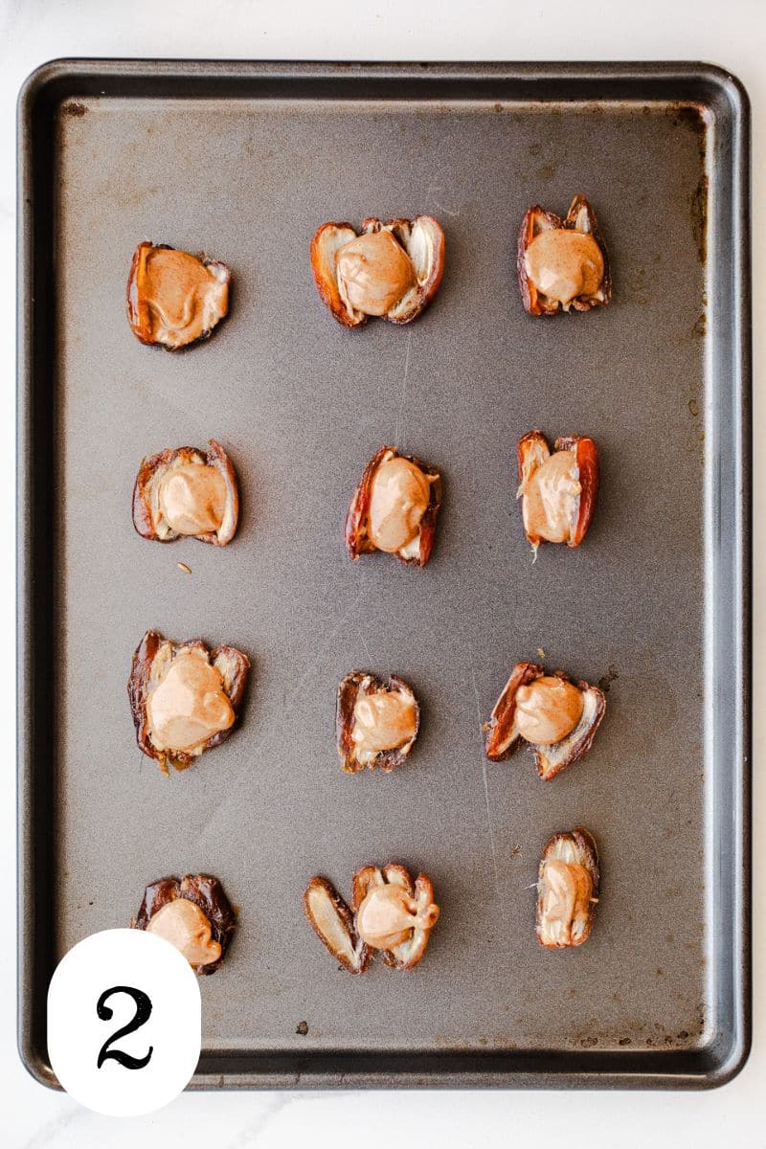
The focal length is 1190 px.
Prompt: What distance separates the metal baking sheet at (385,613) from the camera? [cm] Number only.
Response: 50.7

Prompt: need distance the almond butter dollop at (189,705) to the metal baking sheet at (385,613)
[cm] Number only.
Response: 9.1

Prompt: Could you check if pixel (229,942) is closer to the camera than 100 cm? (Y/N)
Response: Y

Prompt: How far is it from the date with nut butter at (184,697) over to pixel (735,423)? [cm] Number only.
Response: 25.6

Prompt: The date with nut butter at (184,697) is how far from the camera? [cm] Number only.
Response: 49.3

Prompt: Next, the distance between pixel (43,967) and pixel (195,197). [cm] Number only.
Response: 33.1

